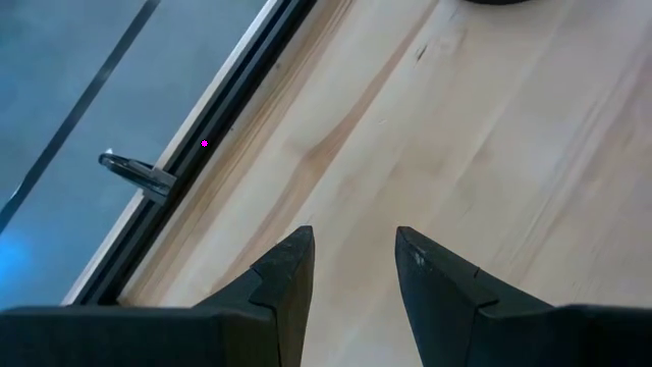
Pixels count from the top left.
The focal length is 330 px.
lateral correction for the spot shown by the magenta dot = 0.115 m left
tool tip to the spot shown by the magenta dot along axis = 0.176 m
